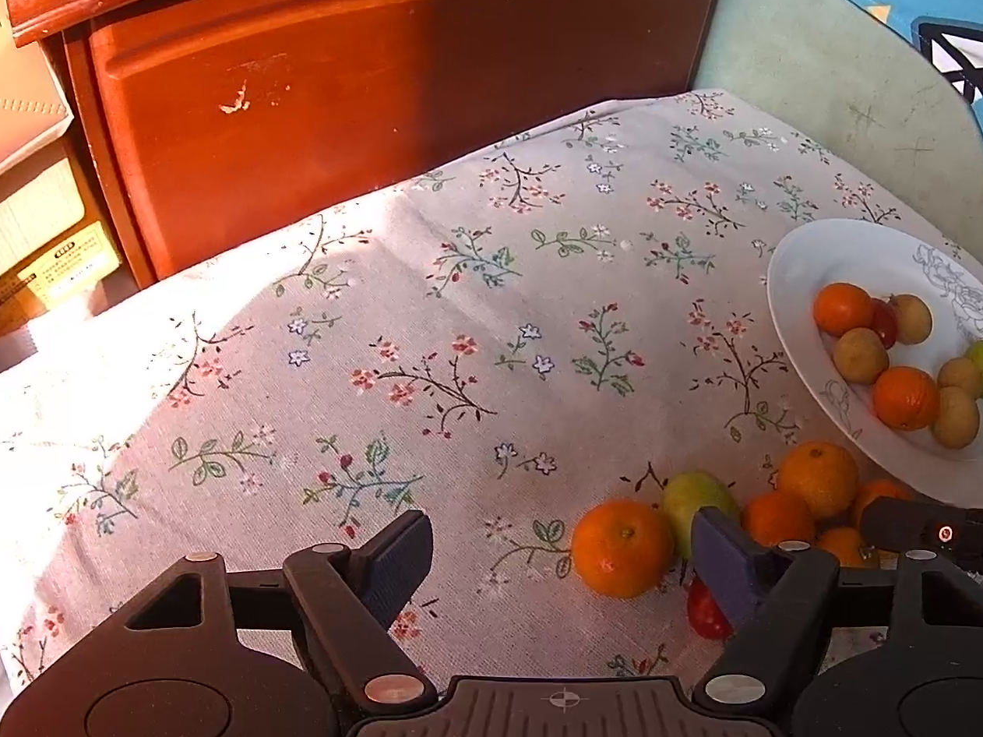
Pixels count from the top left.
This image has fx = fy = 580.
teleop here, will the tangerine @ (624,542) fit between the pads at 7 centimetres open? Return JSON.
=> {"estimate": true}
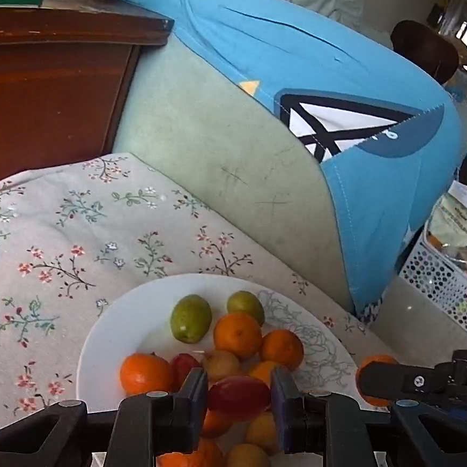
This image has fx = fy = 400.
teleop here, will the gripped orange @ (237,332) fit between the pads at 2.1 centimetres open? Return JSON.
=> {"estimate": false}
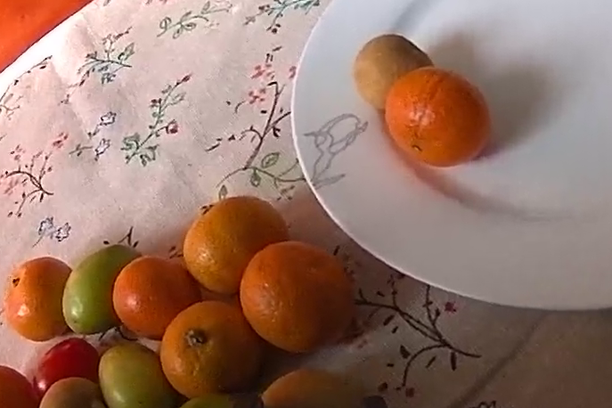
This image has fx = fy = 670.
teleop here, will the orange fruit @ (436,112) fit between the pads at 6 centimetres open? Return JSON.
=> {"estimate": true}
